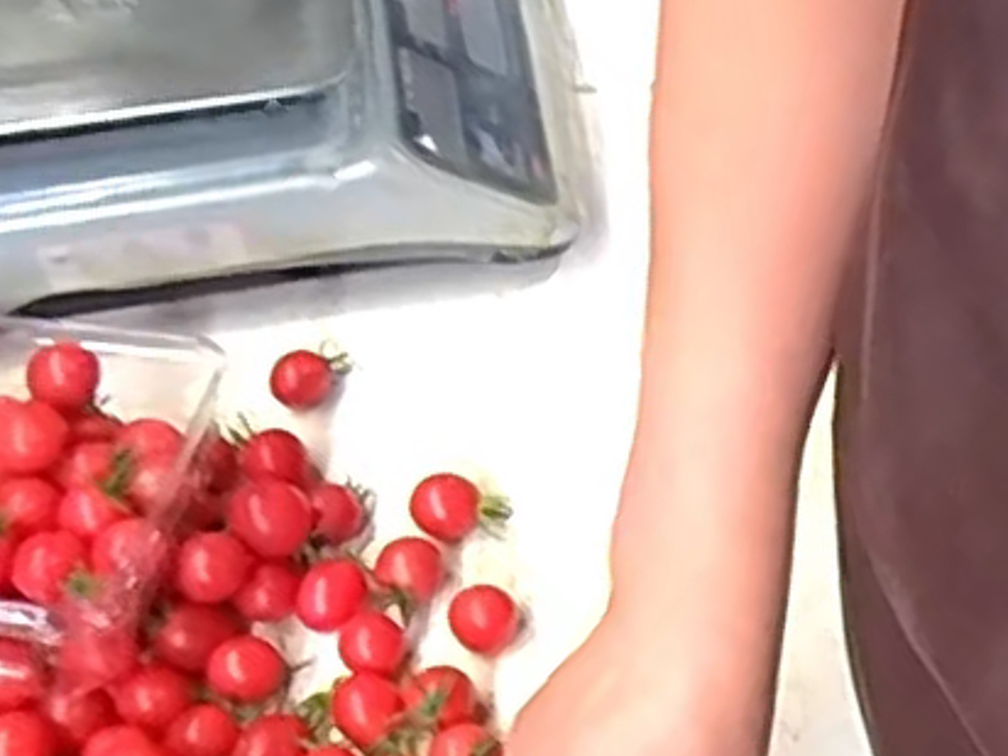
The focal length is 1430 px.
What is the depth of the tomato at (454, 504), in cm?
61.0
